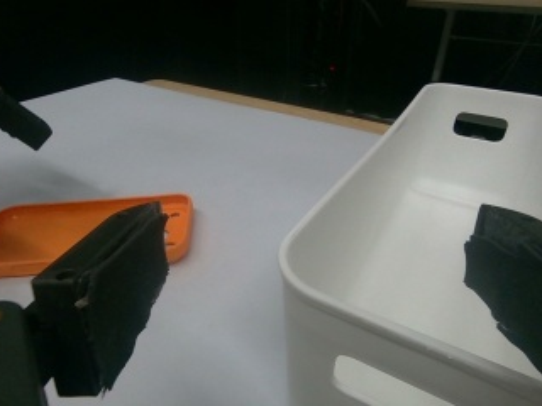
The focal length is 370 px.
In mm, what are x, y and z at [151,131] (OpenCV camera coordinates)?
(-148, -90, 460)

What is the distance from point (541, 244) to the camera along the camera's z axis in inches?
2.68

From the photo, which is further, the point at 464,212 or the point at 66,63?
the point at 66,63

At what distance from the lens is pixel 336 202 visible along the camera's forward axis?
6.24 inches

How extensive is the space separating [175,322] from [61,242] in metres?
0.12

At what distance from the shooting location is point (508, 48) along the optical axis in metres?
1.55

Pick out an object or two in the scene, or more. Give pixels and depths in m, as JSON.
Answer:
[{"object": "case", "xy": [48, 232], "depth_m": 0.284}]

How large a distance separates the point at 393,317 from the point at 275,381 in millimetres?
81

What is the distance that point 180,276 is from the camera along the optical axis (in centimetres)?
24.7

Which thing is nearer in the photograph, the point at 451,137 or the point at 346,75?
the point at 451,137

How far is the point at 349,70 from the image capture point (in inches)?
70.59

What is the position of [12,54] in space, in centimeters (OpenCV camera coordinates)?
(-75.1, -43.2, 107.8)

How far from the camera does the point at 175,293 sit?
23.4 centimetres

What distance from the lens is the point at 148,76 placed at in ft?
5.14

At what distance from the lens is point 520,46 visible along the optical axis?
60.29 inches

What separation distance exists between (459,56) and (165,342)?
6.043 feet

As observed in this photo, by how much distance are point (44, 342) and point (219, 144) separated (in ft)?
1.24

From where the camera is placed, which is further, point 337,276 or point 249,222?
point 249,222
